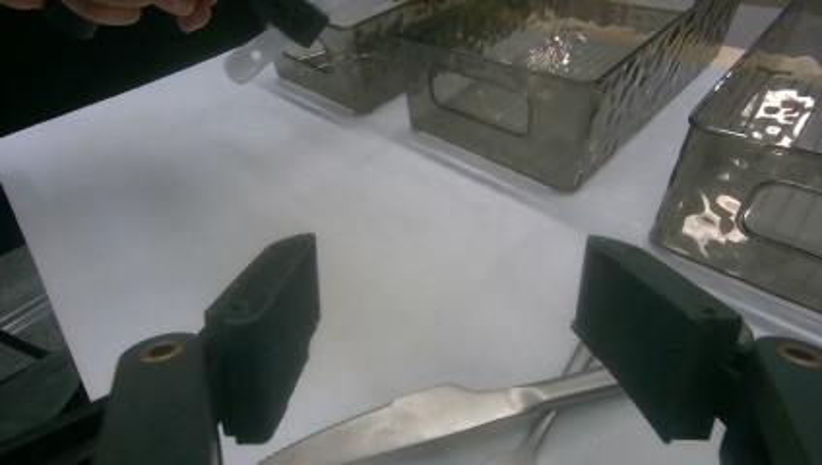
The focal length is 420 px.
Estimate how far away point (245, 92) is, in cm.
43.8
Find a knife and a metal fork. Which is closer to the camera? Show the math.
Knife: at (446, 409), depth ≈ 16.5 cm
Metal fork: at (578, 365), depth ≈ 18.9 cm
Comparison: 16.5 < 18.9
Closer to the camera: knife
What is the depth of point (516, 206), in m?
0.271
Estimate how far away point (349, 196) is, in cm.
29.8
